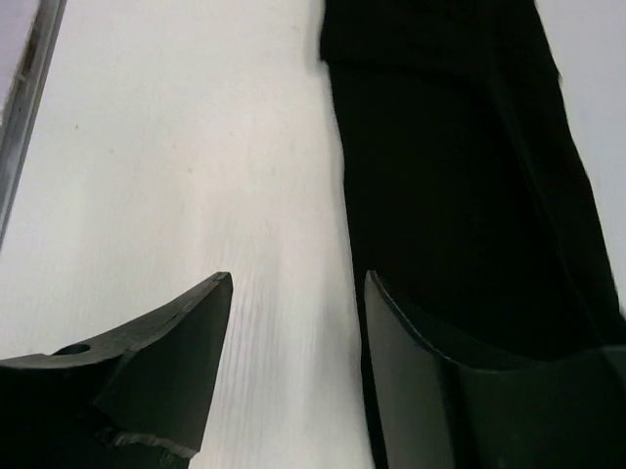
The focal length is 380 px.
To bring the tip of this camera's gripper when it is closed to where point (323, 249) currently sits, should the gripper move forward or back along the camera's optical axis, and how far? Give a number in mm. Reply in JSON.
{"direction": "forward", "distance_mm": 120}

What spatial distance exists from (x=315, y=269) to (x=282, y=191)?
0.206 feet

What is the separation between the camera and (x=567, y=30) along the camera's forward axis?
0.966 feet

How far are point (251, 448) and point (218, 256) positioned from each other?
5.08 inches

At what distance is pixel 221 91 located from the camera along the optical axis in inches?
11.87

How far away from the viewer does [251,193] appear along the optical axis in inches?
11.09

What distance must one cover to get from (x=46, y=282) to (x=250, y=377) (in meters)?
0.166

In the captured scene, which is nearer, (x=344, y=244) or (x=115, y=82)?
(x=344, y=244)

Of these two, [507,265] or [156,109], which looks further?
[156,109]

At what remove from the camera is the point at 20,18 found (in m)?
0.328

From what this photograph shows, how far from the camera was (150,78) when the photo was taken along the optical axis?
1.011 feet

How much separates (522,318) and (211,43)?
1.019 ft

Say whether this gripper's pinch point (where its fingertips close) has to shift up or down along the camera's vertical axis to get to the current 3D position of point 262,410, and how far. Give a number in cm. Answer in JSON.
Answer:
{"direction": "down", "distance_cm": 9.5}

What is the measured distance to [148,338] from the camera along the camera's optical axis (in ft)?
0.273

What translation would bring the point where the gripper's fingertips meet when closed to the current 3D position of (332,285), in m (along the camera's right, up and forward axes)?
(0.019, -0.015, 0.114)

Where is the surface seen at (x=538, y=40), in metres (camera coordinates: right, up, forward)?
(0.172, 0.153, 0.289)

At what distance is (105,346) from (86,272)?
23.4 centimetres

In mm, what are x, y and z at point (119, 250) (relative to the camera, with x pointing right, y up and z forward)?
(-141, -7, 278)

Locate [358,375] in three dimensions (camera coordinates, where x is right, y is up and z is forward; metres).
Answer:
(0.030, -0.089, 0.250)

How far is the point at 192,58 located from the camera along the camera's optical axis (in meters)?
0.310

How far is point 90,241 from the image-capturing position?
0.281 meters

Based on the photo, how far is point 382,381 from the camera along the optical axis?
11.8 cm

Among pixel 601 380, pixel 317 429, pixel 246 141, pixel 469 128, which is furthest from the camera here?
pixel 246 141

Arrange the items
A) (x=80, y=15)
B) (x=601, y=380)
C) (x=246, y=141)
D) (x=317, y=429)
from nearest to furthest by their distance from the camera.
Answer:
(x=601, y=380), (x=317, y=429), (x=246, y=141), (x=80, y=15)

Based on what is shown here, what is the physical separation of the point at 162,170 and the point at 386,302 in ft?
0.768

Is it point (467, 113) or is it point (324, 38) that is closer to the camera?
point (467, 113)

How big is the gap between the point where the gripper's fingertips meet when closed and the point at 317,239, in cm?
12.3
